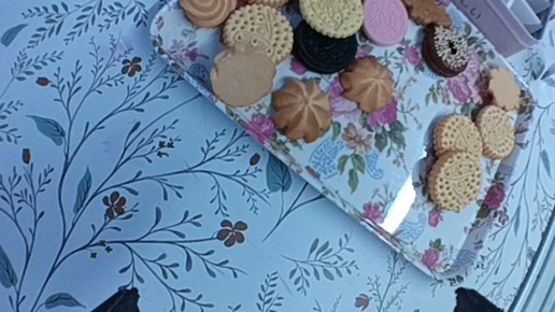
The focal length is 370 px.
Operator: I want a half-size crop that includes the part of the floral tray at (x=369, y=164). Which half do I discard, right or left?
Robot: left
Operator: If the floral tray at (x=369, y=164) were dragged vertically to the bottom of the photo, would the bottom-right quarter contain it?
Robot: yes
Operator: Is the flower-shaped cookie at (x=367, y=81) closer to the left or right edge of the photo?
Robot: right
